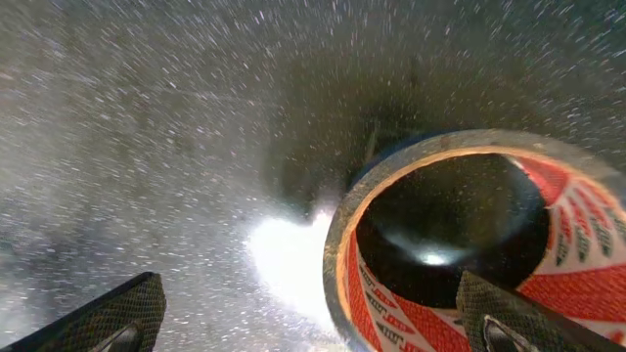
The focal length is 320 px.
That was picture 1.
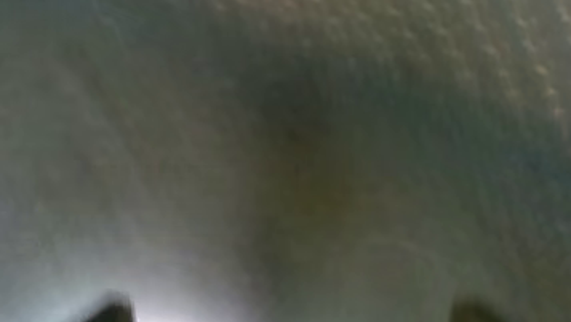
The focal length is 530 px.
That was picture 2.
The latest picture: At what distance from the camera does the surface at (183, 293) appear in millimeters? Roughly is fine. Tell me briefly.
Approximately 257 mm.
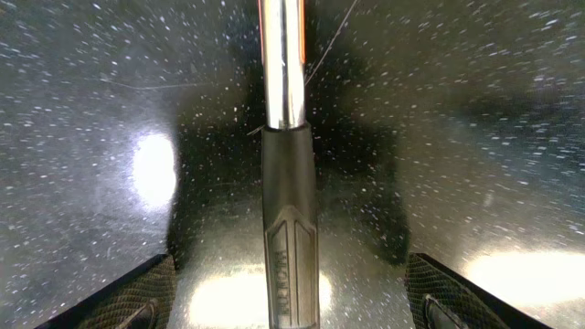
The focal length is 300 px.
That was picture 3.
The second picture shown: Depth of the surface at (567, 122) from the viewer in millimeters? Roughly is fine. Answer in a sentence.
The camera is 274 mm from the surface at (567, 122).
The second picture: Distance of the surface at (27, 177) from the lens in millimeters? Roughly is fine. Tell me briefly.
Maybe 264 mm.
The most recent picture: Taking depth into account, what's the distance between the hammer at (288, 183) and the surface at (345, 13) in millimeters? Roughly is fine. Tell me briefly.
Just about 46 mm.
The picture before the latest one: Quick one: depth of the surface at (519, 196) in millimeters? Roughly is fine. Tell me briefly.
About 277 mm.
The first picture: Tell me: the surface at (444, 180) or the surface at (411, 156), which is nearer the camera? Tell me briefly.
The surface at (411, 156).
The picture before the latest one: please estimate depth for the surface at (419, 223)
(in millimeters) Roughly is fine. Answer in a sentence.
The surface at (419, 223) sits about 271 mm away.
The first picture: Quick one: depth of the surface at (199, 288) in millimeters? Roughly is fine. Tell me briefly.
Around 175 mm.
